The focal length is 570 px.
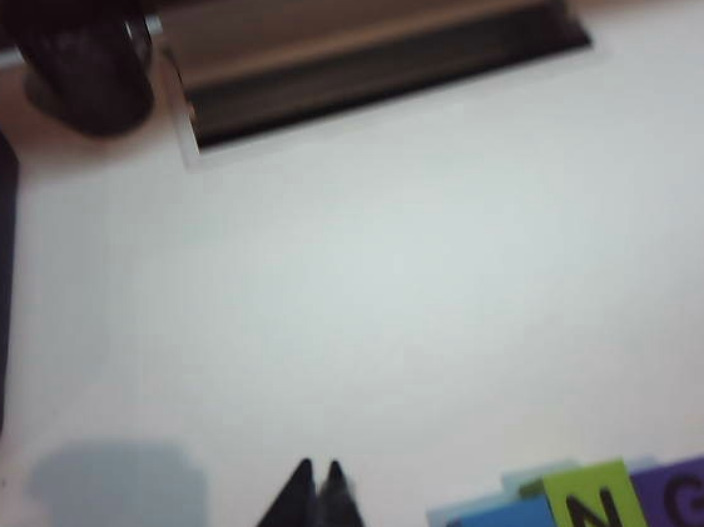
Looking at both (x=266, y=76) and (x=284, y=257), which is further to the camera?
(x=266, y=76)

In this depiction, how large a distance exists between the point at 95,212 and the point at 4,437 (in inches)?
6.74

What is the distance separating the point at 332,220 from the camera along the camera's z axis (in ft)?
1.466

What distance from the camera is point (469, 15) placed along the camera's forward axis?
0.539 m

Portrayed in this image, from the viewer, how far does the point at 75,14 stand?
1.364 feet

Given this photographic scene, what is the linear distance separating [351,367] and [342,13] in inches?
12.73

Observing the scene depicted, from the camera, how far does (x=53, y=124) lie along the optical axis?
49.0 cm

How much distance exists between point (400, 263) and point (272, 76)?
0.213m

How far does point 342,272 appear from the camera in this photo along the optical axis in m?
0.428

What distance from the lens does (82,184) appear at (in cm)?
46.4

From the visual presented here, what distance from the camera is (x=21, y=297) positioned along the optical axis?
423 millimetres

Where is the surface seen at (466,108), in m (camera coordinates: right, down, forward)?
(0.100, -0.136, 0.493)

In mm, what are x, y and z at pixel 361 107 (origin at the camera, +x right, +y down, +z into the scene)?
(8, -137, 494)

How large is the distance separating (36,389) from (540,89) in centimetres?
46.2

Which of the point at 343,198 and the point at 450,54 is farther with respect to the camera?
the point at 450,54

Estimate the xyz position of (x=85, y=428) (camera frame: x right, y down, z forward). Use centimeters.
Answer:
(-17.4, 10.8, 38.2)

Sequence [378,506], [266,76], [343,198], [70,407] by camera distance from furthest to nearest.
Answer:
1. [266,76]
2. [343,198]
3. [70,407]
4. [378,506]

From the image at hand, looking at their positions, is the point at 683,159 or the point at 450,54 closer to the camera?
the point at 683,159

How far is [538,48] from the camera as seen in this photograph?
1.710ft

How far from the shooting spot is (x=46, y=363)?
0.402 metres

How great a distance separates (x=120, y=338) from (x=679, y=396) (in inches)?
15.33

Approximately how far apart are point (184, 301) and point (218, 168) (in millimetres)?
117

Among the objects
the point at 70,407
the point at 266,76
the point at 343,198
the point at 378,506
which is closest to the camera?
the point at 378,506
